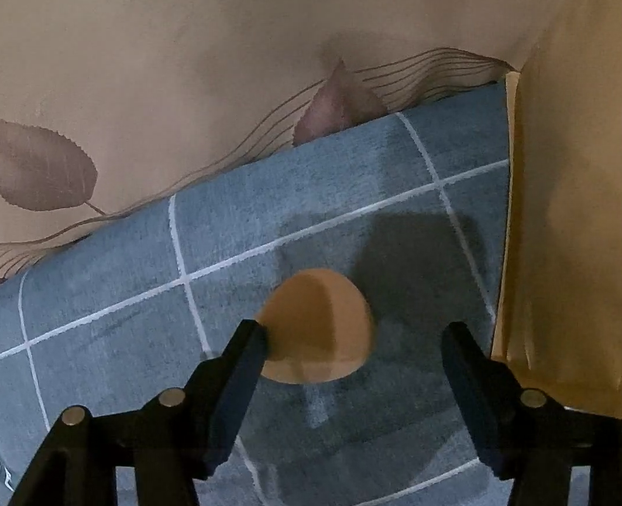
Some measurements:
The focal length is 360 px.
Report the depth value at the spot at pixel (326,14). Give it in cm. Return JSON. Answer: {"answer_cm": 10.4}
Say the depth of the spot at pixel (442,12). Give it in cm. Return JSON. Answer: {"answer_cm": 11.2}
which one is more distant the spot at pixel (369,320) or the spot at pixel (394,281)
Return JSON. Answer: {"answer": "spot at pixel (394,281)"}
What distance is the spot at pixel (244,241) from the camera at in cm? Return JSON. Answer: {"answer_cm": 16.4}
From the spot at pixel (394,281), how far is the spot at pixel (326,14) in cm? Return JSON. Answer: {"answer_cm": 11.1}
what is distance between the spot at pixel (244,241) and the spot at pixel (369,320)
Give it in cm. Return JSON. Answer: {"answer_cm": 6.8}
